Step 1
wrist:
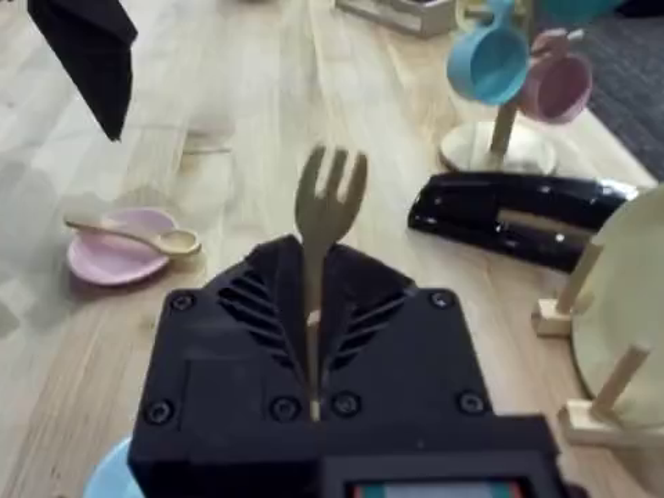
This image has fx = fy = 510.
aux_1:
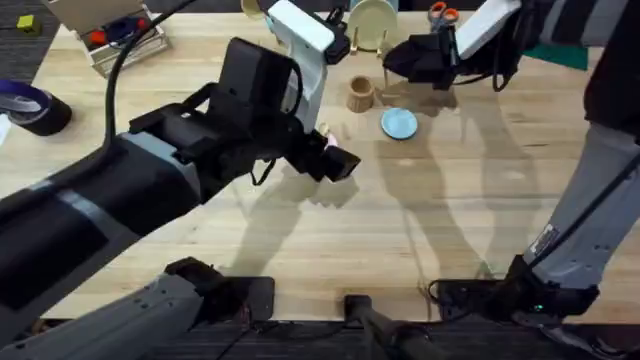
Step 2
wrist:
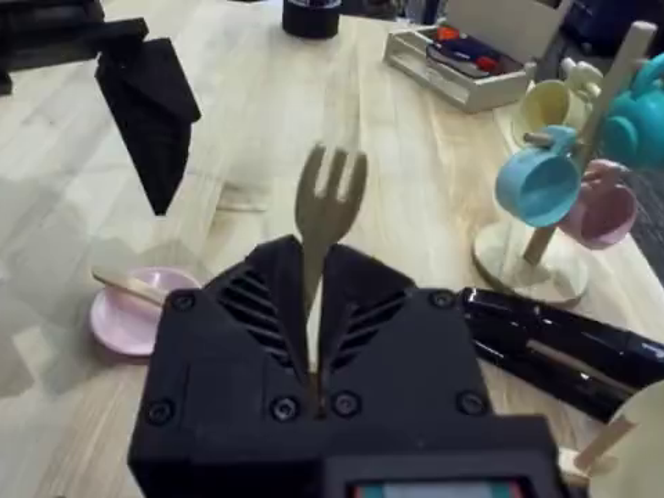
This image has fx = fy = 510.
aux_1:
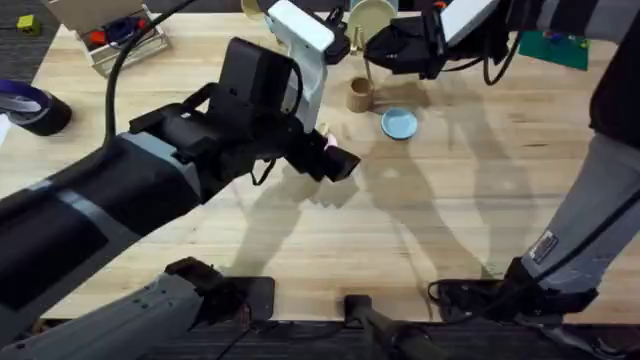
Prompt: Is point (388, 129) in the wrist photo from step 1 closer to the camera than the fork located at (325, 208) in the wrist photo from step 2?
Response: No.

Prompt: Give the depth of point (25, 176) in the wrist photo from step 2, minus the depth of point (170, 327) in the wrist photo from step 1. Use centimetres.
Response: 33.1 cm.

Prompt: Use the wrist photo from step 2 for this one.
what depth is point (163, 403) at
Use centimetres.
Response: 11.0 cm.

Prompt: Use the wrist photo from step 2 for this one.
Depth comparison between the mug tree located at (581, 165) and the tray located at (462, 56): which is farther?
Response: The tray.

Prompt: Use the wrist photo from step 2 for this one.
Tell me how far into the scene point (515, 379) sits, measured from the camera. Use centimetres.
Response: 36.5 cm.

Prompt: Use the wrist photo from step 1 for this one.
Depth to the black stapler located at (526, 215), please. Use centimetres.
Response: 34.7 cm.

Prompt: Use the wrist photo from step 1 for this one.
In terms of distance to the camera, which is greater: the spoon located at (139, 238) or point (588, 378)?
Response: The spoon located at (139, 238).

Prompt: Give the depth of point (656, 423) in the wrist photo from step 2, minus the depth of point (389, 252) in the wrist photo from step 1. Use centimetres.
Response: -9.7 cm.

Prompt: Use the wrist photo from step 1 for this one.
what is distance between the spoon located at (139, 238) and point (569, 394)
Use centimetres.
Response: 28.9 cm.

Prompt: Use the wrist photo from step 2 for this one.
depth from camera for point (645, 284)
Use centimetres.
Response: 45.7 cm.

